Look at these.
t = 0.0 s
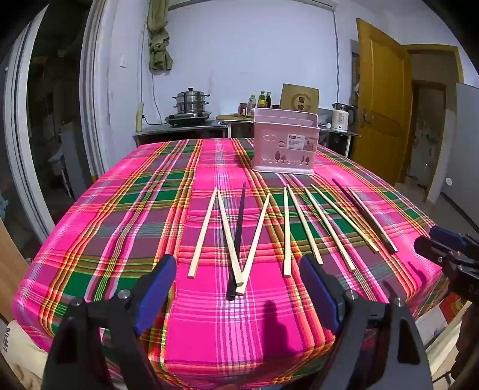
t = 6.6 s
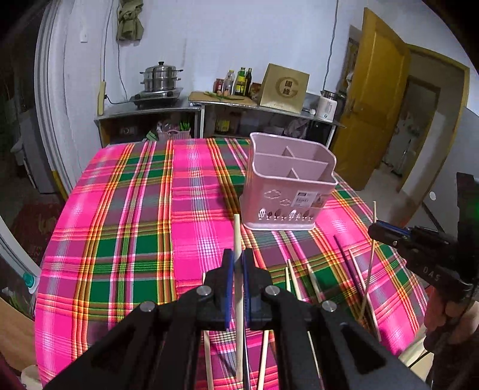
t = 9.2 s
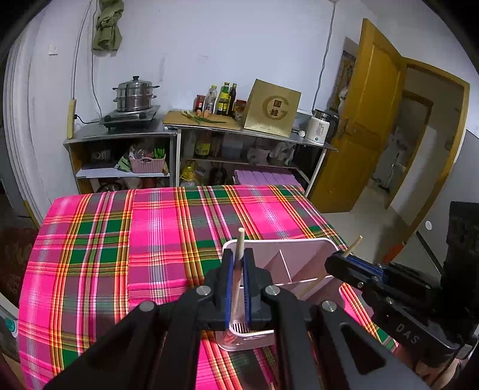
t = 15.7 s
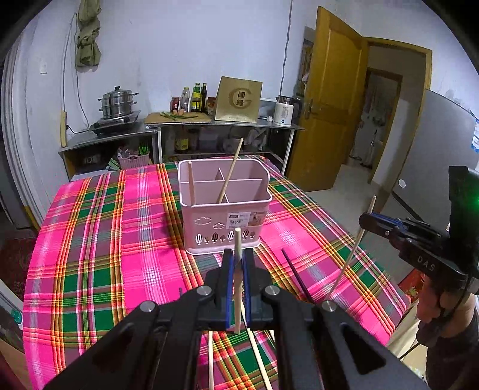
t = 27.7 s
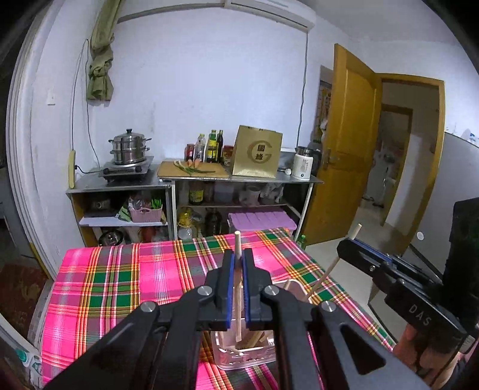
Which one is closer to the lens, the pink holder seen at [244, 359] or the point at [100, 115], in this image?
the pink holder seen at [244, 359]
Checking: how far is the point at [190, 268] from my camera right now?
0.462 m
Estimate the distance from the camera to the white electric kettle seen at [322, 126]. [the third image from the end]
1.054 m
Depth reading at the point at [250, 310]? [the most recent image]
0.069 m
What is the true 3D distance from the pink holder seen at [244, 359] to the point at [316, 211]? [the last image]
1.510 m
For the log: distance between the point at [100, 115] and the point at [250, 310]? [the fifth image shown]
1.650 m
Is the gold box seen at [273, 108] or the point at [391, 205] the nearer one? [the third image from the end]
the gold box seen at [273, 108]
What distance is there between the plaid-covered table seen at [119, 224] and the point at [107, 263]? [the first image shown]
0.075 m
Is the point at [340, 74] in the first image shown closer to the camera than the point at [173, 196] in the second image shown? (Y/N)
N
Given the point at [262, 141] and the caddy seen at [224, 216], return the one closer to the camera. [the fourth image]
the caddy seen at [224, 216]
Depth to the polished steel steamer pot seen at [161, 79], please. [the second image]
0.933 m
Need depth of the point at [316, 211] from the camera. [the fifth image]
1.545 m
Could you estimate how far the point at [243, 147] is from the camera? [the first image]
0.583 m
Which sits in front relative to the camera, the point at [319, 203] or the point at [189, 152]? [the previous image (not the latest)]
the point at [189, 152]
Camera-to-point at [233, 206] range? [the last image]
1.516 m
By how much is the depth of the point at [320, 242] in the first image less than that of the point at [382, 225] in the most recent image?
2.159 m
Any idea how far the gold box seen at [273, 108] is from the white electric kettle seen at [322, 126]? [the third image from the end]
0.384 m
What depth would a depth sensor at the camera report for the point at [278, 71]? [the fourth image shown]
1.384 m
